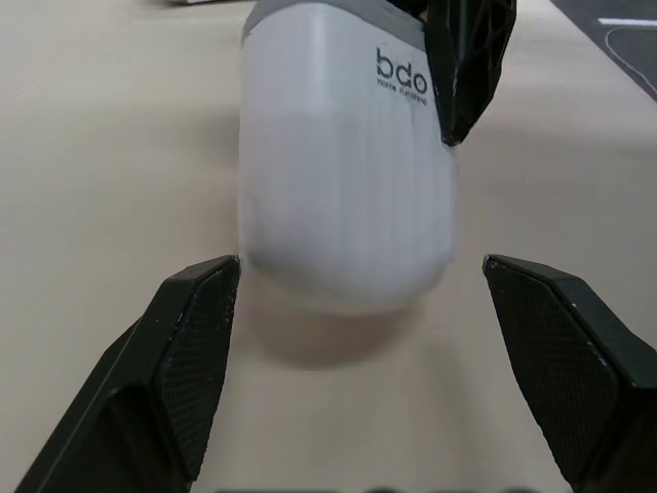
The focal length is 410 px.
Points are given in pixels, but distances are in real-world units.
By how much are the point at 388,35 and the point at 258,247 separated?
0.07 meters

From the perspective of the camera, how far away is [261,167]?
9.5 centimetres

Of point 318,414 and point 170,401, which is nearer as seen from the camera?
point 170,401

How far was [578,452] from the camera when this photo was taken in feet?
0.22

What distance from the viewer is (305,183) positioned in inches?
3.58

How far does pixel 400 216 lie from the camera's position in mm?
99

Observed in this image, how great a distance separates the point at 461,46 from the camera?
0.350ft

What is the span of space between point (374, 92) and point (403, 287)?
4.9cm

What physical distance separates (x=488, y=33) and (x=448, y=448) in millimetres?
109

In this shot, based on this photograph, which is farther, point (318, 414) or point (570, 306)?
point (318, 414)

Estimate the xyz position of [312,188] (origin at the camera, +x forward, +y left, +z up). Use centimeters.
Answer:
(9.1, 0.4, 1.3)

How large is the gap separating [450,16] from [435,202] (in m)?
0.05

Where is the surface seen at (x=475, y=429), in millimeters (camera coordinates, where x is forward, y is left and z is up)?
(94, -34, -43)

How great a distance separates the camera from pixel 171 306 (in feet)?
0.23

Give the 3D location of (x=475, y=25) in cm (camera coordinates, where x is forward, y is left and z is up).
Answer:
(10.9, -4.0, 6.1)

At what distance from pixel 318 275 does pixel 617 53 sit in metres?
0.33

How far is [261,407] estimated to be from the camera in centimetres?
9.6

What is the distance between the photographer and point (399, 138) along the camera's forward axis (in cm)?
10.2

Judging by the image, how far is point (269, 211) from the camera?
0.304ft

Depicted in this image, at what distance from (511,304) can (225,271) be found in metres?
0.07

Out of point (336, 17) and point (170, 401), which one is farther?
point (336, 17)
